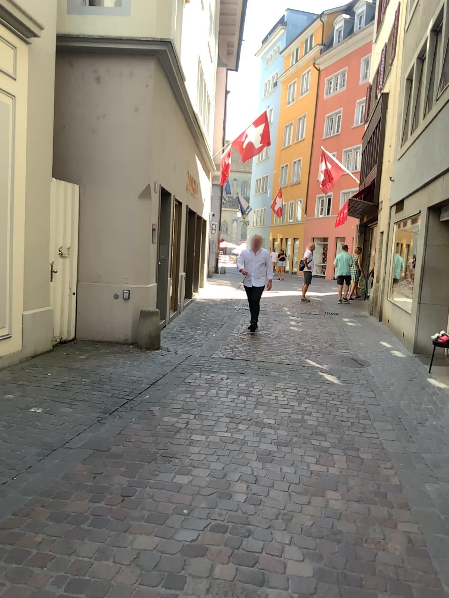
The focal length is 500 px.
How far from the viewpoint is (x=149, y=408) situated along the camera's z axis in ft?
14.1

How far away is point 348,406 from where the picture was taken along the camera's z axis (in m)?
4.73

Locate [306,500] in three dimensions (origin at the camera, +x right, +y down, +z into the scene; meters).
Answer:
(0.47, 1.17, 2.86)

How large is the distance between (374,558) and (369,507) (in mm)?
510

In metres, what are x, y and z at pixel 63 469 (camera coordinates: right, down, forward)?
(-1.00, 1.07, 3.08)

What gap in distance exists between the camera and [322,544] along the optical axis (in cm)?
243

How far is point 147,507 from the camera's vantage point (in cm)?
266

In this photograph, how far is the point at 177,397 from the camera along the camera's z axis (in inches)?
184

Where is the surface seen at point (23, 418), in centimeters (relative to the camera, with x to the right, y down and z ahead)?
(-158, 95, 389)

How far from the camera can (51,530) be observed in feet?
7.92

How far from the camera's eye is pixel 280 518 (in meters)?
2.63

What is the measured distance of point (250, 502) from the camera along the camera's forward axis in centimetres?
278

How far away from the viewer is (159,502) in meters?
2.72

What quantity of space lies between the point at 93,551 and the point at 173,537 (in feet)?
1.22
